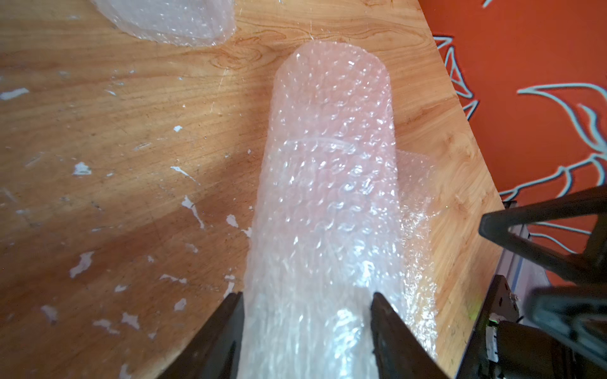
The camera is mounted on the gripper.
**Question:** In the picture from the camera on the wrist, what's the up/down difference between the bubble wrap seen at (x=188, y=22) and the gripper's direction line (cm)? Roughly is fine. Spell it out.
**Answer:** up twelve centimetres

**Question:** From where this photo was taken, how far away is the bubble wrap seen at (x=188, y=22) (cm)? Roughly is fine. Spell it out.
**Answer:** fifteen centimetres

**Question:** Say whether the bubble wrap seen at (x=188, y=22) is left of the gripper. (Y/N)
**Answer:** Y

